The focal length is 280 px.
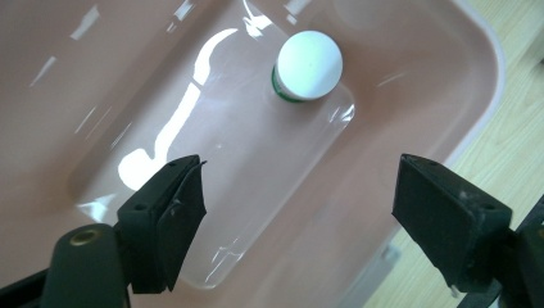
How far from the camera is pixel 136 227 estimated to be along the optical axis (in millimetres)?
65

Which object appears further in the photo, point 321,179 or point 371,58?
point 321,179

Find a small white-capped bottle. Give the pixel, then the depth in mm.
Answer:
[308, 63], 169 mm

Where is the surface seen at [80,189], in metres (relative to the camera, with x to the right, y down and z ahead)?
(-0.146, 0.027, 0.210)

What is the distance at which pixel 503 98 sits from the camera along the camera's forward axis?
0.819 feet

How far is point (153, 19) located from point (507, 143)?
12.52 inches

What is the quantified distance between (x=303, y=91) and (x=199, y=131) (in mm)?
92

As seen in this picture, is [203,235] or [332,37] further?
[203,235]

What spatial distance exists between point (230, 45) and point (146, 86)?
70 mm

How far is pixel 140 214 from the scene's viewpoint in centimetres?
6.5

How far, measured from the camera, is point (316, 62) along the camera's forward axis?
0.170 metres

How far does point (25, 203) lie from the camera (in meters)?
0.180

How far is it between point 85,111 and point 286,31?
0.160 m

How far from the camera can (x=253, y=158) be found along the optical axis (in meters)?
0.224

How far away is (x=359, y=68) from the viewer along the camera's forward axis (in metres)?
0.204

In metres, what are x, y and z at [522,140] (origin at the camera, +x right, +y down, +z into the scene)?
(0.232, -0.013, 0.256)

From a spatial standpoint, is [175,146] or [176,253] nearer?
[176,253]

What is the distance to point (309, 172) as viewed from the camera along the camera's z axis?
23.1cm
